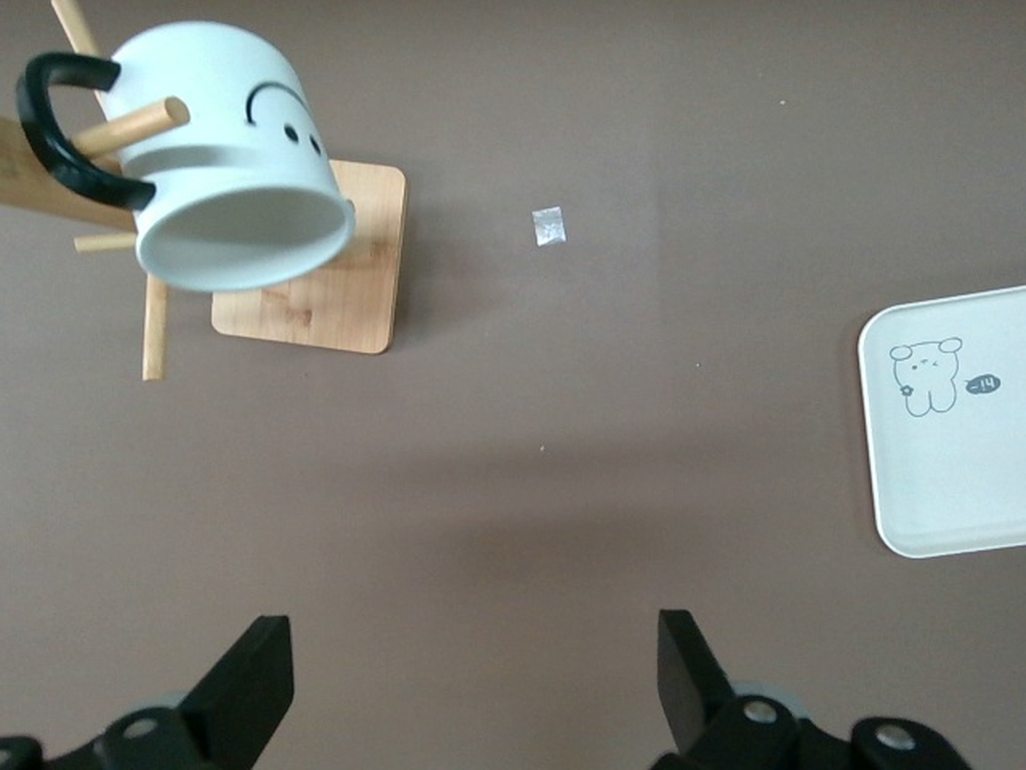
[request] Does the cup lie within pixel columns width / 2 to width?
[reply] No.
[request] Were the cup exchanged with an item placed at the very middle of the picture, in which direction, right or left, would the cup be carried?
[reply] Right.
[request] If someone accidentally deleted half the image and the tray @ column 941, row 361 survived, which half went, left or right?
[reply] Left.
